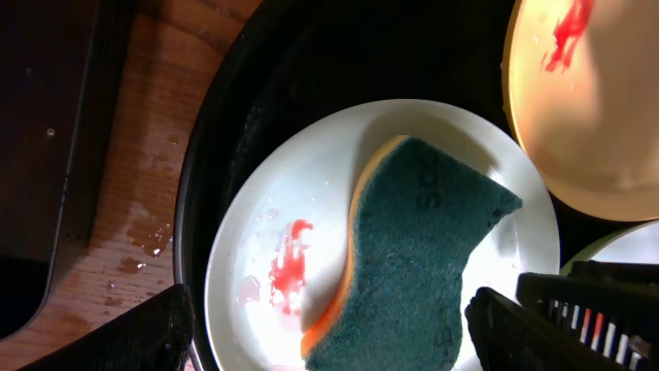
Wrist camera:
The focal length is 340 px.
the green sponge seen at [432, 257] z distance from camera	6.0 inches
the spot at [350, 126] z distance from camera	6.2 inches
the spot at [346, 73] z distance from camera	6.4 inches
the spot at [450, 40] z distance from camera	6.7 inches
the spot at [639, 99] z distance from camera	7.4 inches
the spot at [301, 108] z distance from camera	6.3 inches
